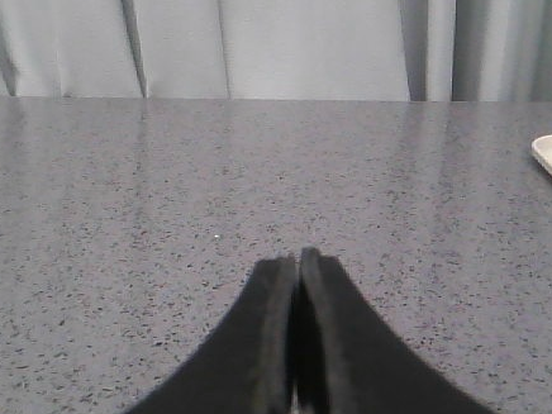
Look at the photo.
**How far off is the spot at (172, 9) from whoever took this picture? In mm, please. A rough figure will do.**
around 606 mm

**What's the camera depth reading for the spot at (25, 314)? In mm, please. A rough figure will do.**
around 296 mm

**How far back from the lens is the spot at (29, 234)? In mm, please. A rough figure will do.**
around 370 mm

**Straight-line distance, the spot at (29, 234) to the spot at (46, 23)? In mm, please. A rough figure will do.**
around 340 mm

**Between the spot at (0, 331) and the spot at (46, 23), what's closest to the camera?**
the spot at (0, 331)

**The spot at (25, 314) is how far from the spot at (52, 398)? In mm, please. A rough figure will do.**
around 64 mm

